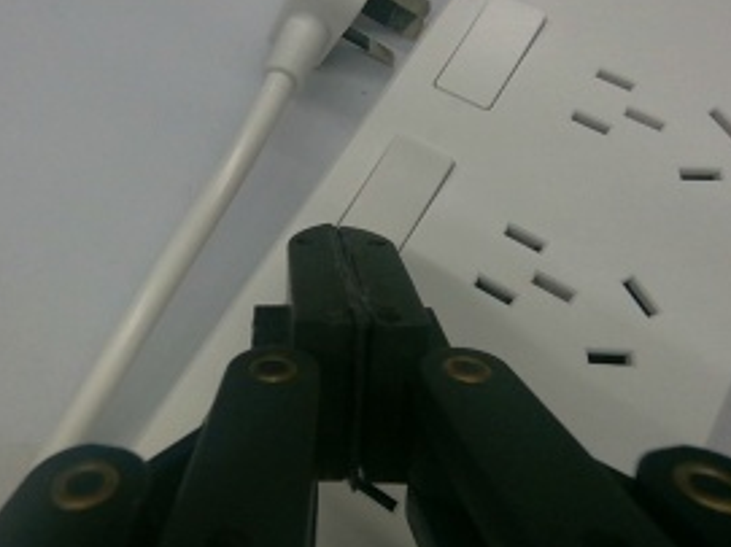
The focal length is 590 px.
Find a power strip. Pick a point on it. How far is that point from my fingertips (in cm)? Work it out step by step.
Where the fingertips would meet: at (331, 276), depth ≈ 11.2 cm
Power strip: at (581, 165), depth ≈ 11.9 cm
Forward = object depth − fingertip depth = 11.9 − 11.2 = 0.7 cm
Right of the fingertips ≈ 5.2 cm
Down from the fingertips ≈ -2.2 cm
Distance = √(forward² + right² + down²) = √(0.7² + 5.2² + (-2.2)²) = 5.7 cm
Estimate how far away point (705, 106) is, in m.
0.121
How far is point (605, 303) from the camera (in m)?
0.109
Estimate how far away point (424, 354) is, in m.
0.072
